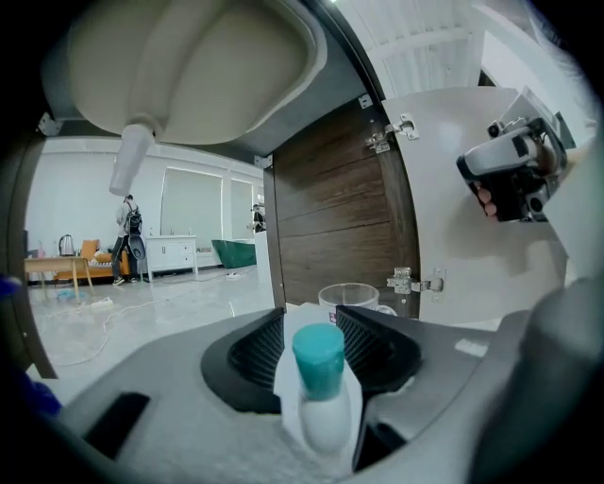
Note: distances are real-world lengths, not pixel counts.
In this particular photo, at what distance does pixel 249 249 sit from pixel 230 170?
98.42 inches

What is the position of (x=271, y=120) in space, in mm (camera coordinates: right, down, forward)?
(-102, -353, 345)

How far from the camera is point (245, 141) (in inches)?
16.27

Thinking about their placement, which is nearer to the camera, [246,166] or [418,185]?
[418,185]

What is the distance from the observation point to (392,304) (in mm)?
258

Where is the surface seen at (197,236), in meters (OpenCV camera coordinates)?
(-2.790, -0.073, 3.175)

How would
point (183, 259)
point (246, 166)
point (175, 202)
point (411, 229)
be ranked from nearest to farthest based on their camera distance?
point (411, 229), point (183, 259), point (175, 202), point (246, 166)

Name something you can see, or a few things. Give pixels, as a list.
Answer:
- teal-capped bottle (319, 359)
- sink basin (189, 66)

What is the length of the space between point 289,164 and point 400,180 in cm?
33.7

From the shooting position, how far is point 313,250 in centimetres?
38.8

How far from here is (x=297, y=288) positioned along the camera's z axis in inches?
17.09

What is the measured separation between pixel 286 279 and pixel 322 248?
0.598 ft

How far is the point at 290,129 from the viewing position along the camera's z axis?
388 mm

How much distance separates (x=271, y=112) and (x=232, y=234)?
4168 mm

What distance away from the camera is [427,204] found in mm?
196

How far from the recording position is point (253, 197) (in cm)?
452.7

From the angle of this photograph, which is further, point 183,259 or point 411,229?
point 183,259

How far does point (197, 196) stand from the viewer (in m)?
3.180
